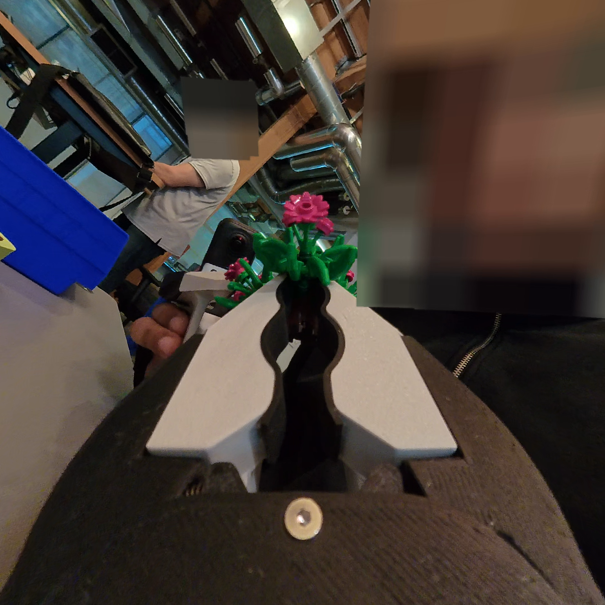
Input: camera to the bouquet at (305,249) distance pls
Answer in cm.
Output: 12.2
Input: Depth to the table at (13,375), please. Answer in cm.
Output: 18.7
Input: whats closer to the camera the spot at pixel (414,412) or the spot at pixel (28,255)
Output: spot at pixel (414,412)
